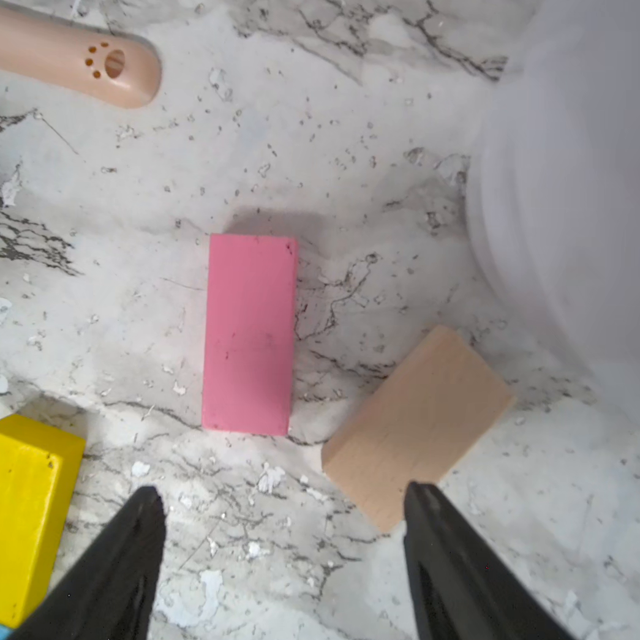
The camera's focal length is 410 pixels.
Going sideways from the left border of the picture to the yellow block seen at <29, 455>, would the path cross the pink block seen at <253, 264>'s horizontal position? No
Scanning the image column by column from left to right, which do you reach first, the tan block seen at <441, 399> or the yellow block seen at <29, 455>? The yellow block
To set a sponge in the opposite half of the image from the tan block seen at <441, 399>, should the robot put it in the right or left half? Left
